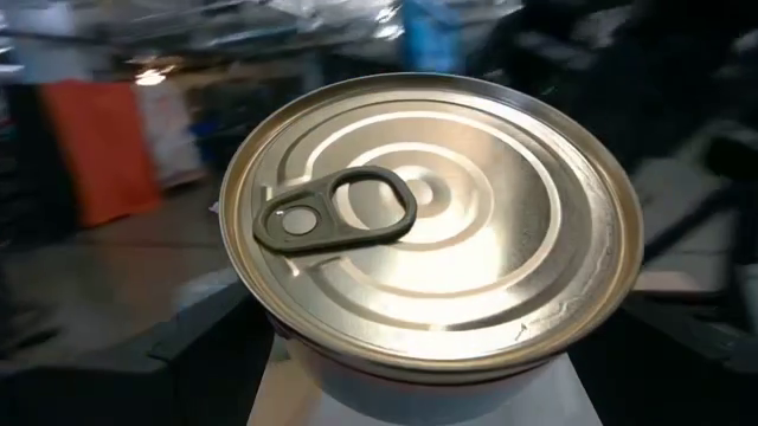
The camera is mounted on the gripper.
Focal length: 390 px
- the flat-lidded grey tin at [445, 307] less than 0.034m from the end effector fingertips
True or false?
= False.
